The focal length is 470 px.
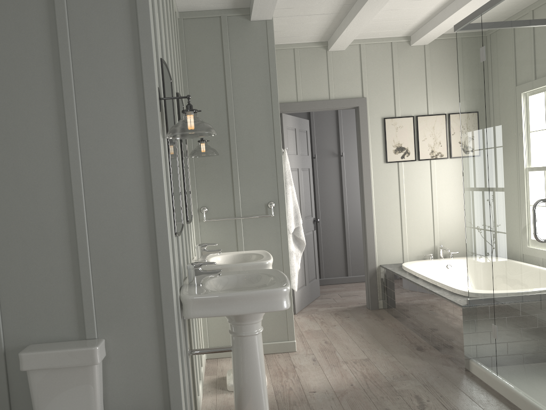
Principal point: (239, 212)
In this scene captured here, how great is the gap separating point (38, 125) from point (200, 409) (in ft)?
6.43

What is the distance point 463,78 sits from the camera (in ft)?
10.2

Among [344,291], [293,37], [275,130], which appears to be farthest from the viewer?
[344,291]

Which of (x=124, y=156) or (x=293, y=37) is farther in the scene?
(x=293, y=37)

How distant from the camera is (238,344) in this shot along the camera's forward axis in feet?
8.00

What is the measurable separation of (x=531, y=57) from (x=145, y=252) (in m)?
2.18

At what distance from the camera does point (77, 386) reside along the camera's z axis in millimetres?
1944

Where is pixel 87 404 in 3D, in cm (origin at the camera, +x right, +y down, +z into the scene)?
(-63, 79, 195)

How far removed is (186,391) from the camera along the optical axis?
2.25 meters

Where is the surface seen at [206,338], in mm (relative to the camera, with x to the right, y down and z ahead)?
(-274, 1026, 3846)

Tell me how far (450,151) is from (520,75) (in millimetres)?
2442

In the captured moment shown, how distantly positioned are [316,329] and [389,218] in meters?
1.42

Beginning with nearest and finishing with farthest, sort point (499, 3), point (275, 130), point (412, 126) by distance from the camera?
point (499, 3) < point (275, 130) < point (412, 126)

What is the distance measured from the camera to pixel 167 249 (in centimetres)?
203

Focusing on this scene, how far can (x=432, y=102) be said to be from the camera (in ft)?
15.9

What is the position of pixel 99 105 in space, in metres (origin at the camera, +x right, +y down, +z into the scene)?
(-0.60, -0.45, 2.00)

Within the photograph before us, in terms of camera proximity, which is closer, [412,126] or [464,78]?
[464,78]

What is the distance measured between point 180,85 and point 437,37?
9.71ft

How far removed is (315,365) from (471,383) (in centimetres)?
106

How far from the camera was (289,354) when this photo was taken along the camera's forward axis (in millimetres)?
3830

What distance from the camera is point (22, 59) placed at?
1.98 meters

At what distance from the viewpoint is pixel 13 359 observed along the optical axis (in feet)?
6.70

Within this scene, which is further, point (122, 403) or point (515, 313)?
point (515, 313)
